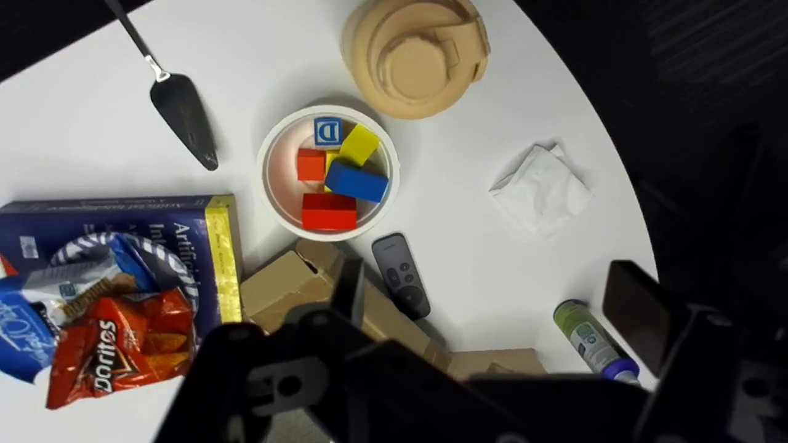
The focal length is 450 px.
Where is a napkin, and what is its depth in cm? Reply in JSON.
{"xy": [542, 192], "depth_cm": 57.8}
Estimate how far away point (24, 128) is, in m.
0.49
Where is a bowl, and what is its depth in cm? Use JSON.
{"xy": [282, 185], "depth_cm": 52.1}
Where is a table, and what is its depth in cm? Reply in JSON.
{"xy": [481, 282], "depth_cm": 65.8}
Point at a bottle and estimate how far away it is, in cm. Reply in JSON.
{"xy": [418, 67], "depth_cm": 26.9}
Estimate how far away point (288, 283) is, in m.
0.54
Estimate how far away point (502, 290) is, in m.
0.67
